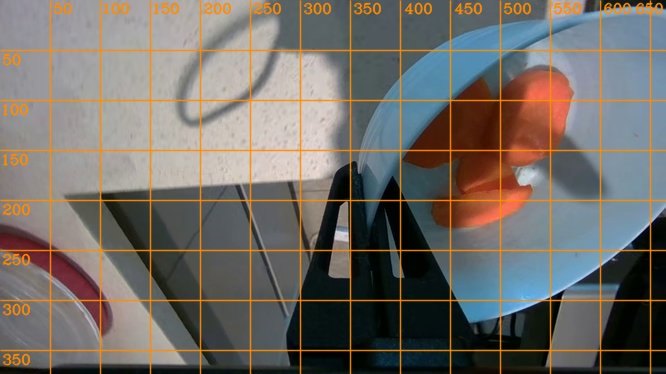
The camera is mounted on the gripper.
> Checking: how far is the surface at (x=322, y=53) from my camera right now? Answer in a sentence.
Seen from the camera, the surface at (x=322, y=53) lies at a depth of 10.3 inches.
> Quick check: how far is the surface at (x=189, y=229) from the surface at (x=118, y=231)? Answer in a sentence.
Between the surface at (x=189, y=229) and the surface at (x=118, y=231), the distance is 7.4 inches.
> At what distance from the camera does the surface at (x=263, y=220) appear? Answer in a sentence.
The camera is separated from the surface at (x=263, y=220) by 39.0 inches.
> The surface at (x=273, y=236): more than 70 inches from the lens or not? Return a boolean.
false
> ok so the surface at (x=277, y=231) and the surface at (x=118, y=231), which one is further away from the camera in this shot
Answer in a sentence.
Between the surface at (x=277, y=231) and the surface at (x=118, y=231), the more distant from the lens is the surface at (x=277, y=231).
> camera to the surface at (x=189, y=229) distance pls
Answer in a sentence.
The camera sees the surface at (x=189, y=229) at a depth of 25.1 inches.
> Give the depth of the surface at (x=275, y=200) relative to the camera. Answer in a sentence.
From where the picture was taken, the surface at (x=275, y=200) is about 43.5 inches away.
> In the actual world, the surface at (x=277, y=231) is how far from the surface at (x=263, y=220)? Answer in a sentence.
Measured point to point, the surface at (x=277, y=231) and the surface at (x=263, y=220) are 4.9 inches apart.
